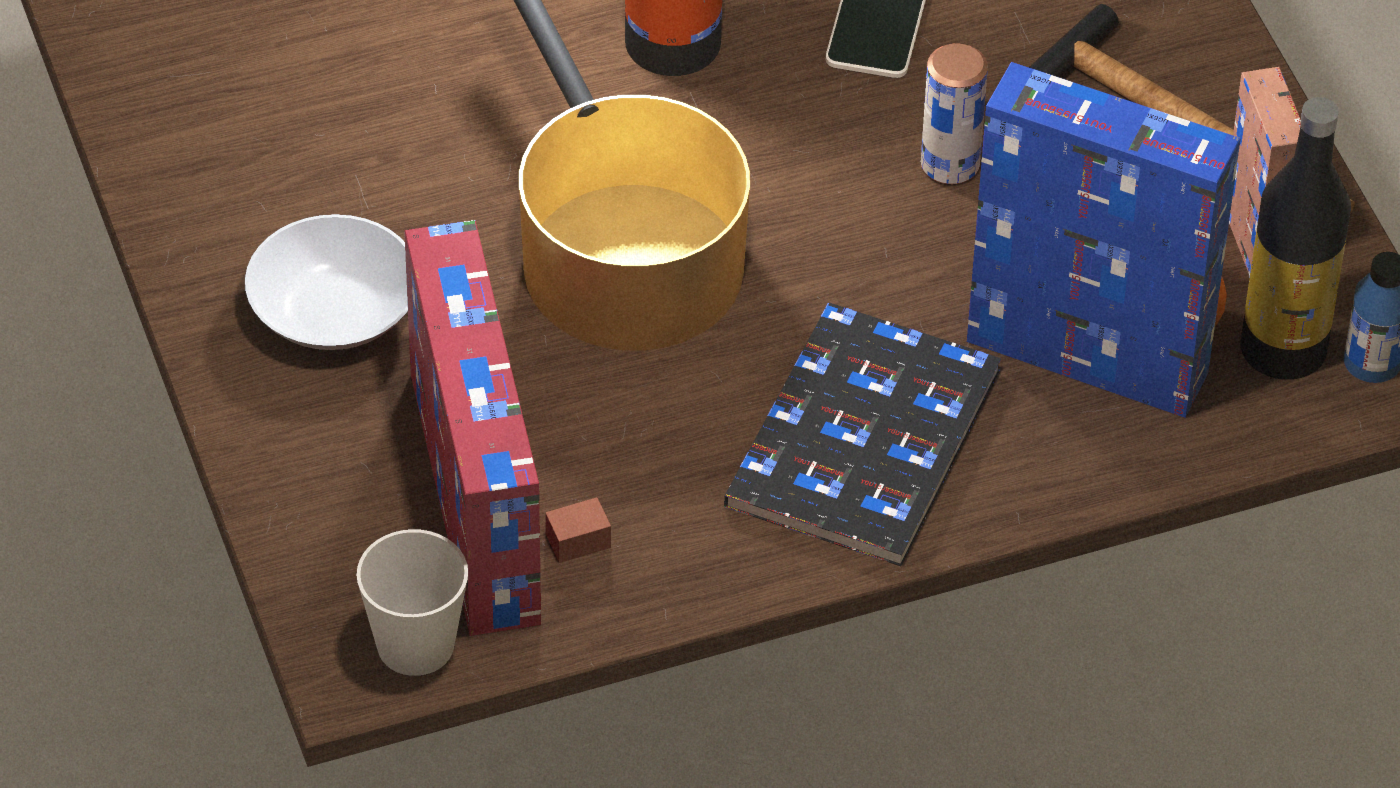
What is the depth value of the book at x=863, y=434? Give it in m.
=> 4.44
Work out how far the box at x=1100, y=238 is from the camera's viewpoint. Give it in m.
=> 4.36
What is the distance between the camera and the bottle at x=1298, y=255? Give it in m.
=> 4.38
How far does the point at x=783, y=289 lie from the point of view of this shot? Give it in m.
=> 4.57
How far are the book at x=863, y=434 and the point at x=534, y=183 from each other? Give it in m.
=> 0.38
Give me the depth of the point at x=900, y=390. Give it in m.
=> 4.47
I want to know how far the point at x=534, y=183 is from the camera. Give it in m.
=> 4.55
